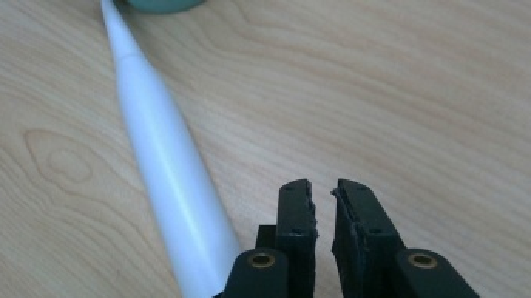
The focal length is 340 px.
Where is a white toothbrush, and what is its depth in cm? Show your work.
Location: (162, 164)
Edge pixels: (136, 158), (192, 138)
Size in pixels = sqrt((192 - 136)^2 + (158 - 138)^2) = 59 px
True size: about 2.5 cm
Depth = focal length * true size / size in pixels = 340 * 2.5 / 59 = 14.4 cm
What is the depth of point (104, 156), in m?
0.15
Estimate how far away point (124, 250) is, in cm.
13.6
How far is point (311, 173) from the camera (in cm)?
14.9
